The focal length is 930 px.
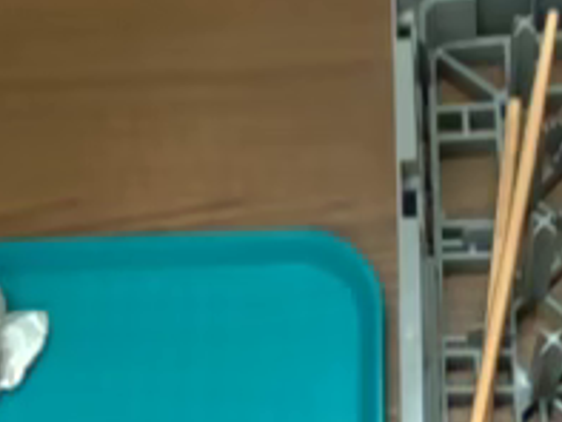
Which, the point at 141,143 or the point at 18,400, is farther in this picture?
the point at 141,143

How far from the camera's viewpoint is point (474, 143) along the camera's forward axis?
516 millimetres

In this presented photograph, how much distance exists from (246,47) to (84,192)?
0.14m

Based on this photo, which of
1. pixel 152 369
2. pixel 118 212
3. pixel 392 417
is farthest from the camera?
pixel 118 212

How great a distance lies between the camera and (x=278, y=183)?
54.5 cm

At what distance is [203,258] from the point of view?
52.4cm

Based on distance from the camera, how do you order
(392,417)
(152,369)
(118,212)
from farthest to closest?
(118,212) → (152,369) → (392,417)

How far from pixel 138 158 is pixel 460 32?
20.6cm

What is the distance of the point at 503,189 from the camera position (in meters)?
0.45

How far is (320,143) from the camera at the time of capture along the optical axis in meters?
0.55

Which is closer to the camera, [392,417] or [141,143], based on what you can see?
[392,417]

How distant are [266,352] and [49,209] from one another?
0.564ft

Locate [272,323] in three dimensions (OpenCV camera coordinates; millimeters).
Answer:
(-5, 61, 501)

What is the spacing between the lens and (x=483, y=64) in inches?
21.22

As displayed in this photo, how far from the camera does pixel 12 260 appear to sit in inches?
21.47

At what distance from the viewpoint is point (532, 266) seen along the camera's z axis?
43.4 centimetres

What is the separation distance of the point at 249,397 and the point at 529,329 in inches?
5.82

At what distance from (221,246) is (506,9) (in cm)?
20.4

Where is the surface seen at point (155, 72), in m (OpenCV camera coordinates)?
(-0.082, -0.089, 0.601)

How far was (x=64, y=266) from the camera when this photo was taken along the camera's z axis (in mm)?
541

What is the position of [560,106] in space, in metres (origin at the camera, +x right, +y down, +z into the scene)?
(0.154, -0.057, 0.520)

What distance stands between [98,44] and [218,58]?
0.09m
